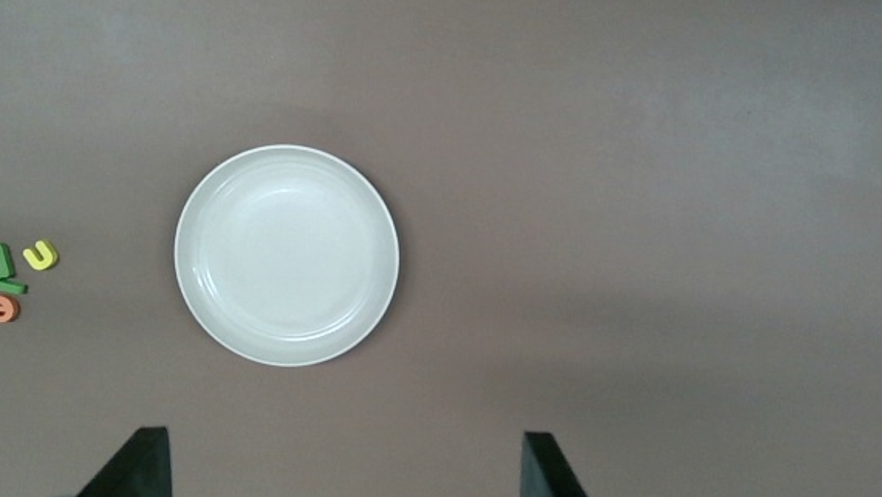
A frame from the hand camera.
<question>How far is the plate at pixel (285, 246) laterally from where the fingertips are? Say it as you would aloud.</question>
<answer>eight centimetres to the left</answer>
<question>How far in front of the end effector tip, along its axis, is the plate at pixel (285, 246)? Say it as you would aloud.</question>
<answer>thirty-nine centimetres</answer>
